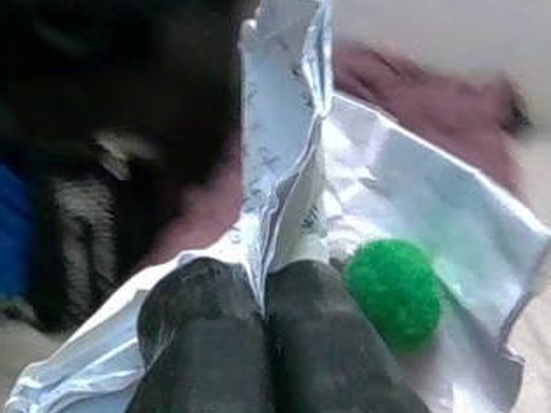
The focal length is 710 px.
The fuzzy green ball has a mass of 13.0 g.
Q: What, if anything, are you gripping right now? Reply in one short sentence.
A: I am pinching a crumpled silvery-white wrapper between my two dark fingers.
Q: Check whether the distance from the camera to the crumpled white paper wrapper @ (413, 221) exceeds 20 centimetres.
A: no
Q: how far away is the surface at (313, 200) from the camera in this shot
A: 11.4 centimetres
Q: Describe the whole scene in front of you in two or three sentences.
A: Two dark gripper fingers are pinching a crumpled, silvery-white sheet like a foil wrapper, with a fuzzy bright green ball resting against it on the right. Behind it is a blurry dull pink, cloth-like item. The left side of the background is mostly dark, with a patch of blue at the edge.
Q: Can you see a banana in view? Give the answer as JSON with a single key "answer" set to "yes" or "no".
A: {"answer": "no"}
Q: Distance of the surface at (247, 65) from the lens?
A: 12.5 centimetres
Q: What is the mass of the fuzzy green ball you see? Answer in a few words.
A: 13.0 g
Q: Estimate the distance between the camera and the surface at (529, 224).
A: 11.4 centimetres
